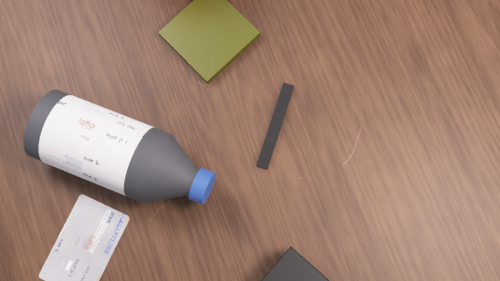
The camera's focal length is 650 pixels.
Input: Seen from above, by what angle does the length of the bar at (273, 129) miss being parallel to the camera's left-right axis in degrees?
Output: 72
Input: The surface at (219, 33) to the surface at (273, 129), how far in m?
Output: 0.11
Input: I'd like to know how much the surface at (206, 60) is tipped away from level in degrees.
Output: 0
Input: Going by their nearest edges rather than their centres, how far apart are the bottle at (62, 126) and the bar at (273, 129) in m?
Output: 0.04
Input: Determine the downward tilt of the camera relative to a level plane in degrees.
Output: 77
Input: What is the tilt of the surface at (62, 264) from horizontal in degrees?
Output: 0
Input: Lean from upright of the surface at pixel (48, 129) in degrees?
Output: 79
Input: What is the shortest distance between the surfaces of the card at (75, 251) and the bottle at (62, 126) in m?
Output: 0.02
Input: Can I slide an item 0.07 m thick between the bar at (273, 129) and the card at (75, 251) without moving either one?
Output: Yes
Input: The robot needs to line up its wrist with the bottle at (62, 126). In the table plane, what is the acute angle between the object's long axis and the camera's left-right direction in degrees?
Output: 22
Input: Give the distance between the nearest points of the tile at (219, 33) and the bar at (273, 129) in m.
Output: 0.05
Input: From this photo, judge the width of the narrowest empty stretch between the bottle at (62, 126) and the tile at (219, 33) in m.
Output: 0.07
